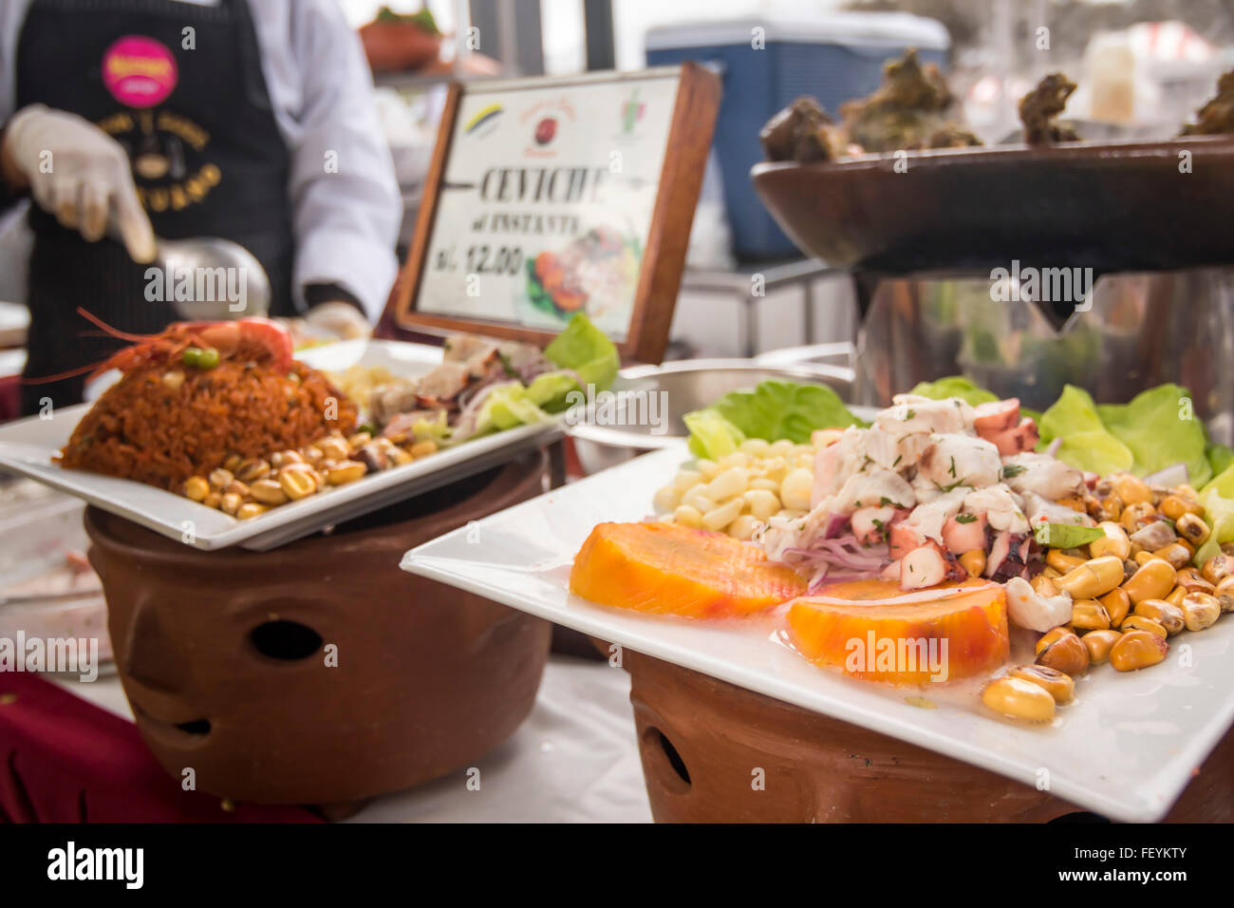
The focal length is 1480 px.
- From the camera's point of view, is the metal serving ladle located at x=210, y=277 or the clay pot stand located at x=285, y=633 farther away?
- The metal serving ladle
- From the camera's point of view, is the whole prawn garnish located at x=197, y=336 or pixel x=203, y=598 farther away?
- The whole prawn garnish located at x=197, y=336
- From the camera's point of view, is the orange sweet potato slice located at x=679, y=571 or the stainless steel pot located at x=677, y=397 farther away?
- The stainless steel pot
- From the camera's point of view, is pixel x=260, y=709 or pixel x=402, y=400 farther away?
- Pixel x=402, y=400
